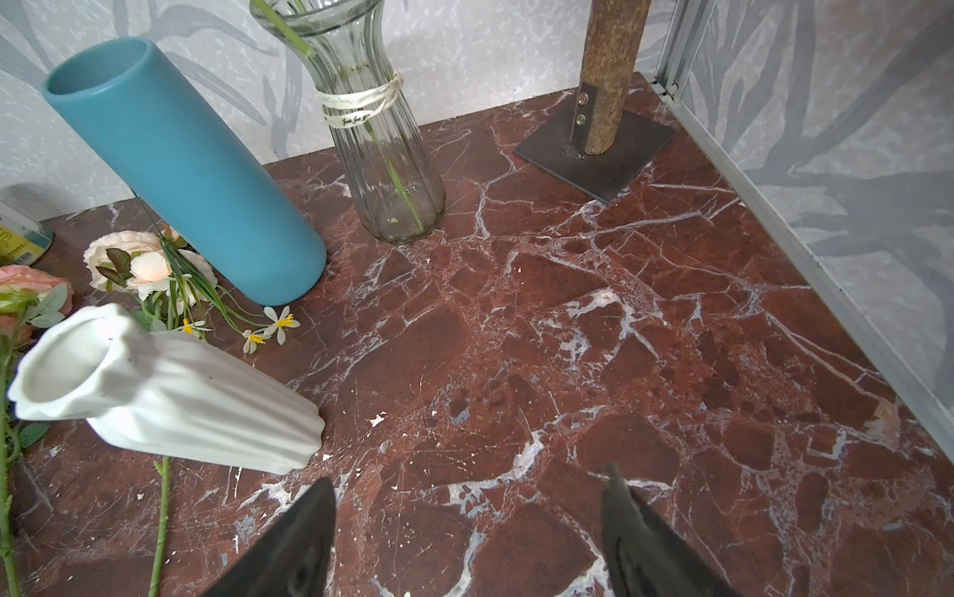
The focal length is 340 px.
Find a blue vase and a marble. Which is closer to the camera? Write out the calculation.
Blue vase: at (120, 94), depth ≈ 20.5 cm
Marble: at (568, 337), depth ≈ 31.5 cm
Comparison: 20.5 < 31.5
Closer to the camera: blue vase
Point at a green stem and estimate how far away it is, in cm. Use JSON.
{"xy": [160, 467], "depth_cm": 30.2}
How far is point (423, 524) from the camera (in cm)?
25.8
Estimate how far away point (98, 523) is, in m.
0.293
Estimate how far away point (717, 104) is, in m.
0.461
